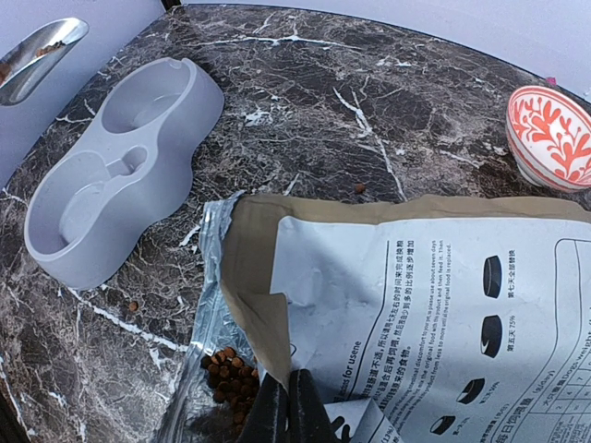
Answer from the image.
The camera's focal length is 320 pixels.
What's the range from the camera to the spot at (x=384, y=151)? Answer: 28.7 centimetres
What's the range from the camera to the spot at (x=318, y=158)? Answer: 29.7 centimetres
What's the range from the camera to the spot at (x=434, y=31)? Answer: 37.5 centimetres
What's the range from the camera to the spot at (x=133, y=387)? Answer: 23.1 centimetres
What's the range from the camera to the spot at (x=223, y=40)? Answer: 42.8 centimetres
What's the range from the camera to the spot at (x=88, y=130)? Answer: 31.5 centimetres
